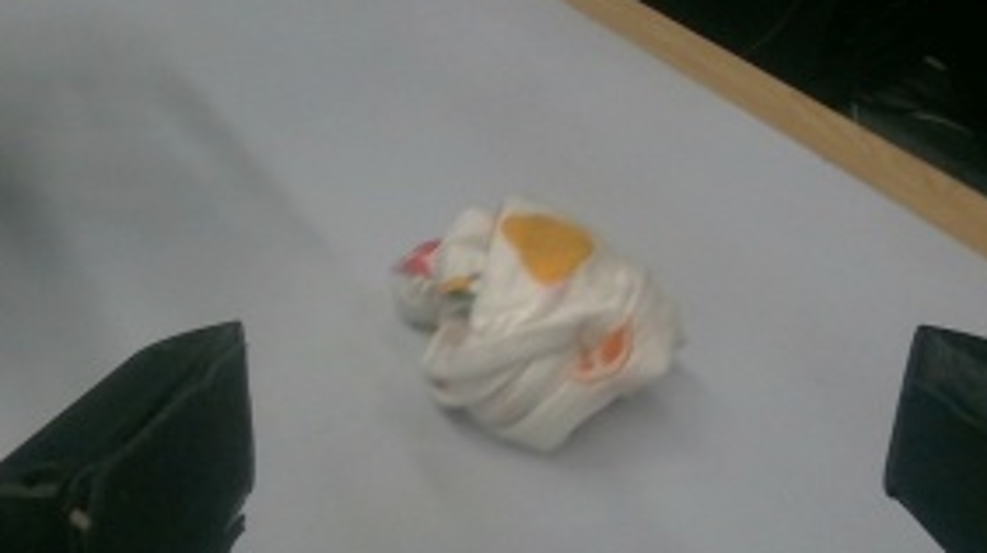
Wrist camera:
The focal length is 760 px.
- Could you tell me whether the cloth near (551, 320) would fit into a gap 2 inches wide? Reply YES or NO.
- NO
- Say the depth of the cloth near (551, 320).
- about 24 centimetres
